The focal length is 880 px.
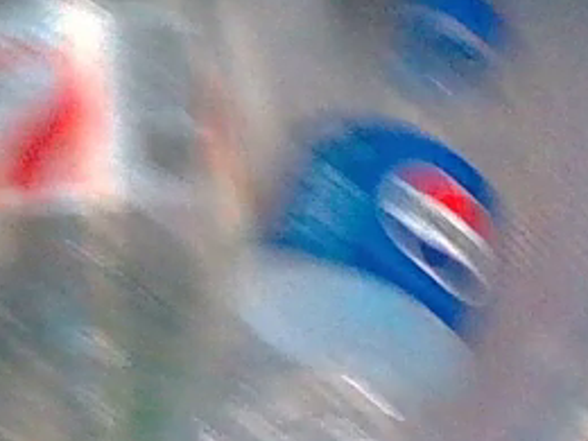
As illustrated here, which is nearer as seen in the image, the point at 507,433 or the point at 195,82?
the point at 507,433

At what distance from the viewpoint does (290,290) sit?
0.682ft

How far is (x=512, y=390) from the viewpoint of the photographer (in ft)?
0.604

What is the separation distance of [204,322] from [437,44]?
11.3cm

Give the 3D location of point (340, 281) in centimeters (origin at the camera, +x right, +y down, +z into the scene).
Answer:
(1.0, 1.4, 20.4)

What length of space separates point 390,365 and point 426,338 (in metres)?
0.010

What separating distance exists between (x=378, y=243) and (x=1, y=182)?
0.309 ft

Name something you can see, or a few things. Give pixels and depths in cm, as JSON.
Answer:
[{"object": "red-and-white label", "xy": [57, 114], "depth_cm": 21.2}]

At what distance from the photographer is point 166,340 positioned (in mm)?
209

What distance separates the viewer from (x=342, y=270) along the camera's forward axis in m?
0.204

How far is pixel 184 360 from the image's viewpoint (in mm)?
207

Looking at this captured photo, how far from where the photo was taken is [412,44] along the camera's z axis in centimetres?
27.3

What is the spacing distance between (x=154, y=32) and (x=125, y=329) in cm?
7.7

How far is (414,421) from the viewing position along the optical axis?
0.620 feet

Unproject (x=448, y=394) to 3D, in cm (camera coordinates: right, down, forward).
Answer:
(3.2, 3.6, 19.2)

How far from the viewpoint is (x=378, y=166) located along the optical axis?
209mm
